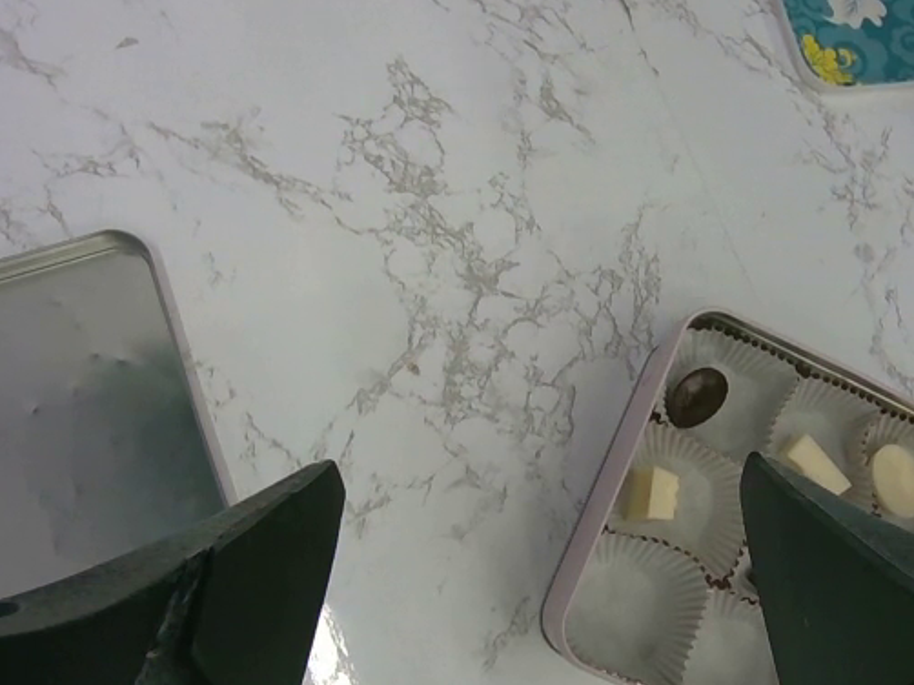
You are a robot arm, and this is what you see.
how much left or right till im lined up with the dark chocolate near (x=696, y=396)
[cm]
Right: 8.1 centimetres.
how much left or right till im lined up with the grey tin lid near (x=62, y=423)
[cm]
Left: 23.4 centimetres.
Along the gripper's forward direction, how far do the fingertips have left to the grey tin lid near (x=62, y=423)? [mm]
Roughly 127 millimetres.
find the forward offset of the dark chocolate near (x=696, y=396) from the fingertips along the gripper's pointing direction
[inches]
Roughly 6.1 inches.
